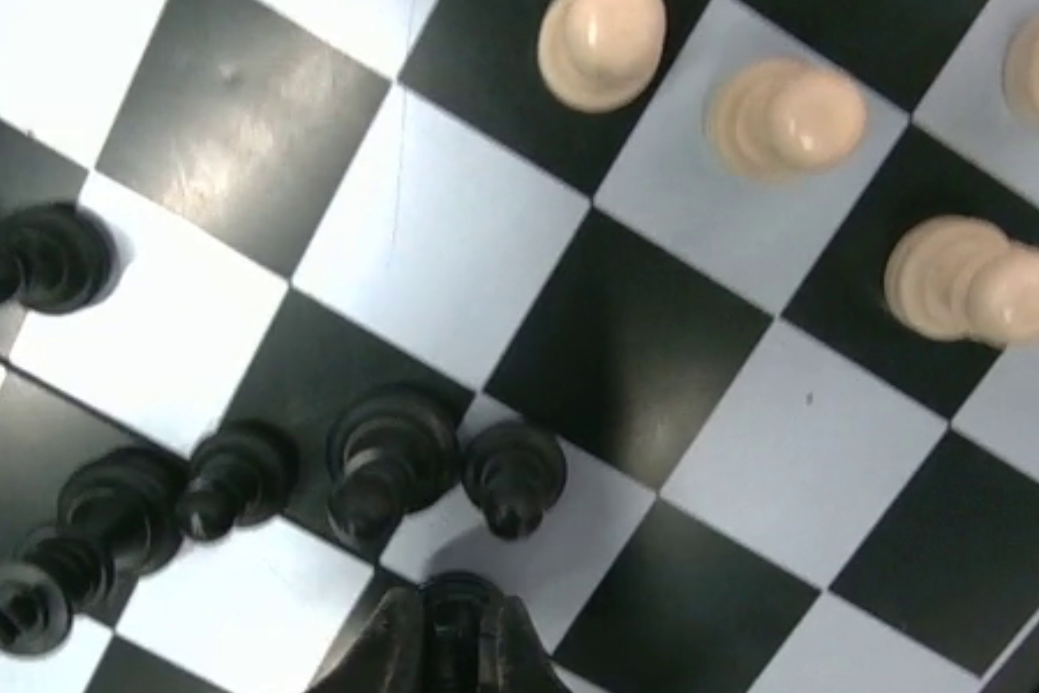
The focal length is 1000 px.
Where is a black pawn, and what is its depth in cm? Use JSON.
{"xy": [42, 264], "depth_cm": 13.2}
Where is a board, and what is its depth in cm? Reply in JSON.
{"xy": [850, 548], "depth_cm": 15.5}
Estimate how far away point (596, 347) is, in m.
0.14
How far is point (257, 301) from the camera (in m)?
0.14
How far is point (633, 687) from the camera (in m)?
0.16
